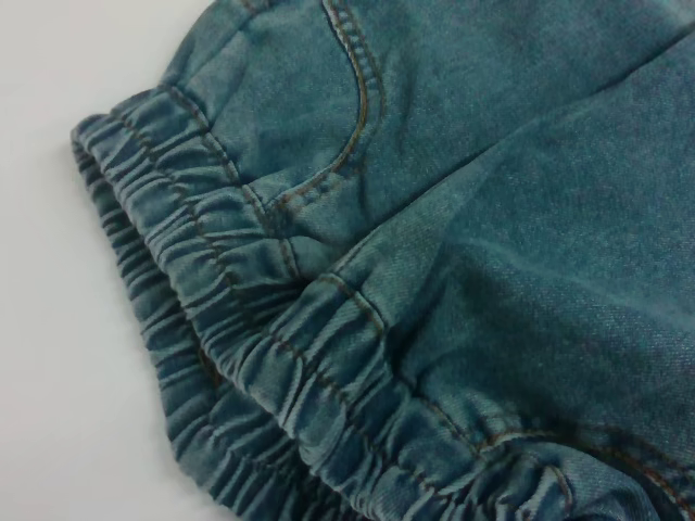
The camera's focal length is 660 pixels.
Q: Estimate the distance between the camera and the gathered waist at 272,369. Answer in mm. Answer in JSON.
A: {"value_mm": 212}
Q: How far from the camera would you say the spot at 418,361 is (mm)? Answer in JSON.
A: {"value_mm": 229}
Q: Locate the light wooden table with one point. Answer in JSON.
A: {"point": null}
